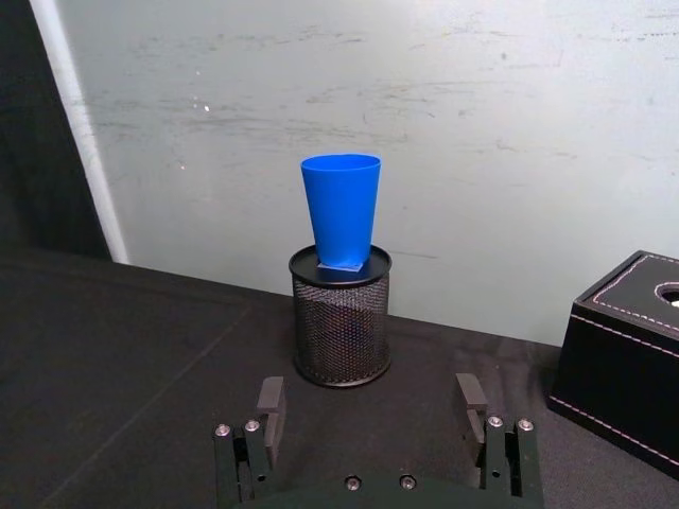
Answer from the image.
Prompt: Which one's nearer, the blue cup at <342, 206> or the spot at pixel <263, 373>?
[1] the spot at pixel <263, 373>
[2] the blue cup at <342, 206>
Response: 2

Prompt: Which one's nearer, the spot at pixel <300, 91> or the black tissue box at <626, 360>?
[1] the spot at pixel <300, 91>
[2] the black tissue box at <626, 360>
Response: 2

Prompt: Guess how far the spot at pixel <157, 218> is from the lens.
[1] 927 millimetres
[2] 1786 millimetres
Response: 1

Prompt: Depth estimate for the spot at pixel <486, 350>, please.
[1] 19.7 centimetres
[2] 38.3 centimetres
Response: 2

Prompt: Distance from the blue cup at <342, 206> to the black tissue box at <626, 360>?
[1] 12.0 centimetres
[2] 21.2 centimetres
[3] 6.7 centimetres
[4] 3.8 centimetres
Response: 2

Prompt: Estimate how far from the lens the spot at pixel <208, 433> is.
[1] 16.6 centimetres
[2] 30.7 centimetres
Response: 2

